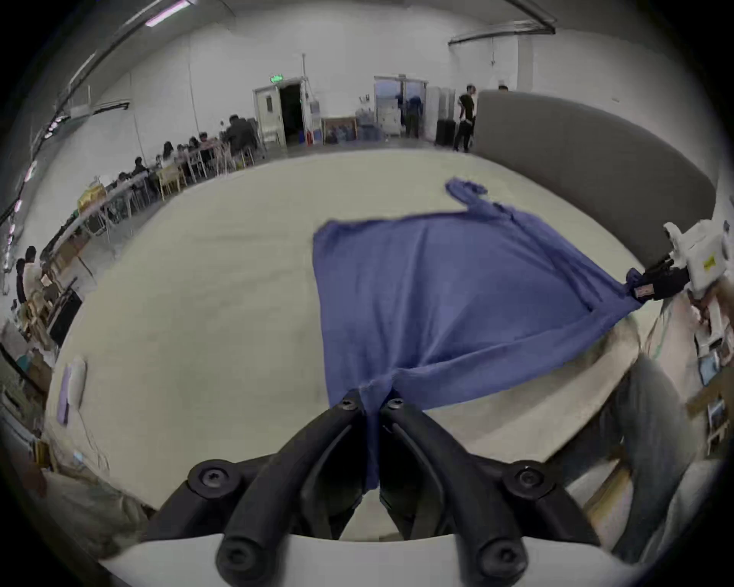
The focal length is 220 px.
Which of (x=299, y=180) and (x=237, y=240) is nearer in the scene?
(x=237, y=240)

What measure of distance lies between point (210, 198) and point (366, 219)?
0.742 metres

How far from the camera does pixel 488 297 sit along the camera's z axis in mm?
261

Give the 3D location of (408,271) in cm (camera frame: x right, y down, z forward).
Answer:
(5.7, -3.2, 29.7)

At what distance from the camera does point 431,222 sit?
1.314 ft

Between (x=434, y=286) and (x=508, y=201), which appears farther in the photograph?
(x=508, y=201)

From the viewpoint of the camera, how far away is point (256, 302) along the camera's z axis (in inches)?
11.01

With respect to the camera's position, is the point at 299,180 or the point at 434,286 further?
the point at 299,180

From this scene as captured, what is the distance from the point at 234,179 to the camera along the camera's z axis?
2.868 ft

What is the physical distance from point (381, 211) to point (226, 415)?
464mm

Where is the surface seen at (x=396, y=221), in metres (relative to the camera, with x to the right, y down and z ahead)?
(0.056, -0.140, 0.402)

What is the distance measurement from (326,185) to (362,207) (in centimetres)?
23.1

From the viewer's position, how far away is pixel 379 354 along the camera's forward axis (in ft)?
0.716

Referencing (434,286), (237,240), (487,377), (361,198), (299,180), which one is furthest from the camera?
(299,180)

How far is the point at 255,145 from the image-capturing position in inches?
142.99

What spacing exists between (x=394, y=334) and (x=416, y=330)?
2.5 cm

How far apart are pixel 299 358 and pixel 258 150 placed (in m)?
5.625

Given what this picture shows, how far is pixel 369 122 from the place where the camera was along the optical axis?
4.959 m

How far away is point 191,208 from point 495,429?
3.533 feet

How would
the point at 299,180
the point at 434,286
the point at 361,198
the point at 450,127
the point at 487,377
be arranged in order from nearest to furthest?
1. the point at 487,377
2. the point at 434,286
3. the point at 361,198
4. the point at 299,180
5. the point at 450,127

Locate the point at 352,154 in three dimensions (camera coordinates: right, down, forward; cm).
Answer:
(-8.2, -75.8, 102.7)

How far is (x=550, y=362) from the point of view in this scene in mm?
175

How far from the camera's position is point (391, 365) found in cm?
20.9
